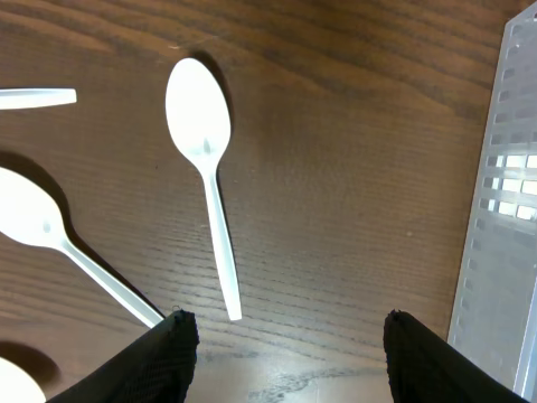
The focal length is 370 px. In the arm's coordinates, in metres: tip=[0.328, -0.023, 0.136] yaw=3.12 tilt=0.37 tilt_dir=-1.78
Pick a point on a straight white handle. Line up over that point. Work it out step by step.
Straight white handle: at (19, 99)
Going straight down, the gripper lands at: (270, 231)
Error right in the image ≈ -0.156 m
Error up in the image ≈ 0.084 m
Image right, in the arm's axes = (cos(yaw), sin(yaw)) = (cos(3.12), sin(3.12)) = (-1.000, 0.022)
Image up, in the arm's axes = (-sin(yaw), cos(yaw)) = (-0.022, -1.000)
Move = error right · image right + error up · image up = -0.156 · (-1.000, 0.022) + 0.084 · (-0.022, -1.000) = (0.154, -0.087) m
Target = tip + move = (0.328, -0.023) + (0.154, -0.087) = (0.482, -0.110) m
Length of the move = √(0.154² + (-0.087)²) = 0.177 m
Lined up before the move (within 0.02 m)? 0.177 ≥ 0.02, so no
